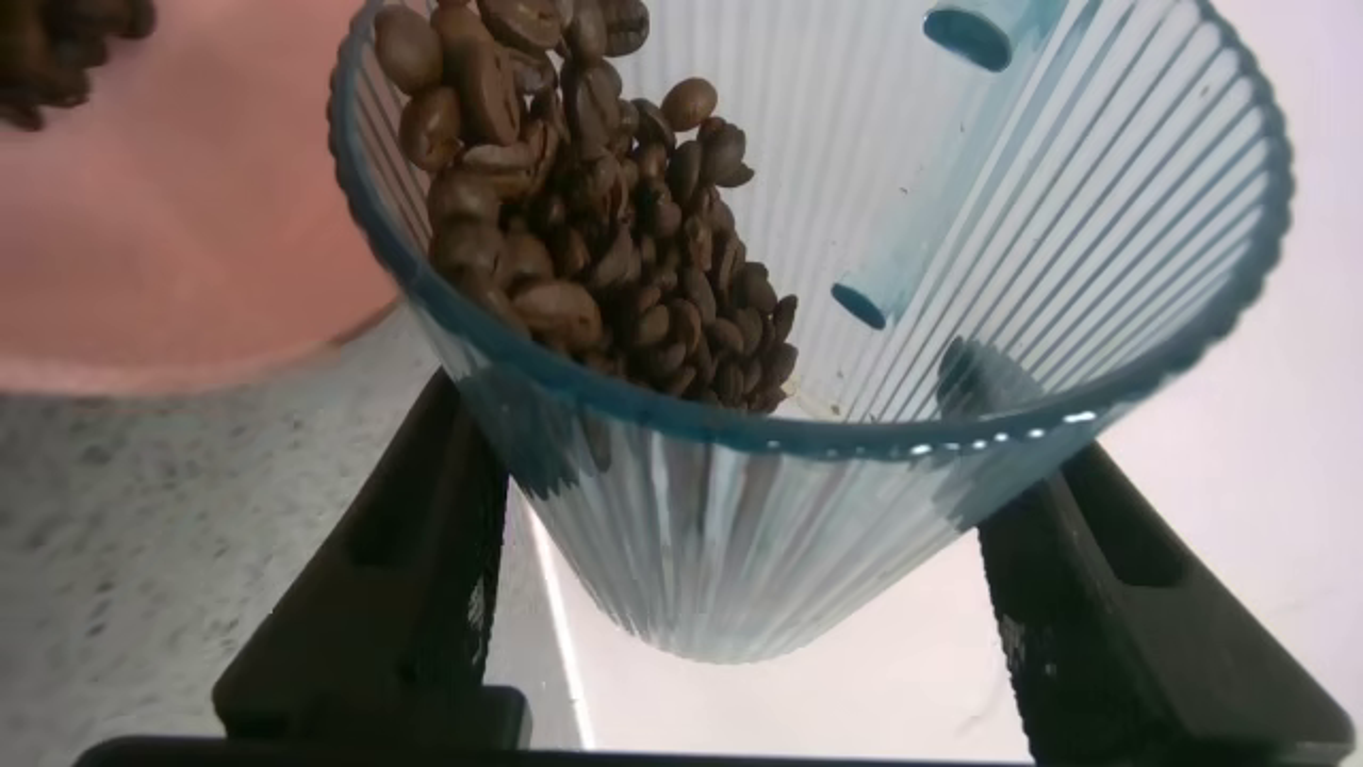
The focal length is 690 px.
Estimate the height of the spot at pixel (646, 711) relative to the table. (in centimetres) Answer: Its height is 4.9 centimetres.
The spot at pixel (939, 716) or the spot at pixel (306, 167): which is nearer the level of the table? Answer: It's the spot at pixel (306, 167).
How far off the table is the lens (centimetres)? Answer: It's 14.3 centimetres up.
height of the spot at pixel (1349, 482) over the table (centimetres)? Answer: It's 33.8 centimetres up.
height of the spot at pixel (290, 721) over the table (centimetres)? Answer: Its height is 9.9 centimetres.
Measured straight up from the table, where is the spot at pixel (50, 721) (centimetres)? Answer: Its height is 0.0 centimetres.
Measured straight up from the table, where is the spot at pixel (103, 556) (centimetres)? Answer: Its height is 0.0 centimetres.
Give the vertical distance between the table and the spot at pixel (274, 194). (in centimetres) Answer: Its height is 4.6 centimetres.
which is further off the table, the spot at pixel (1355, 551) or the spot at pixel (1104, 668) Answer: It's the spot at pixel (1355, 551).
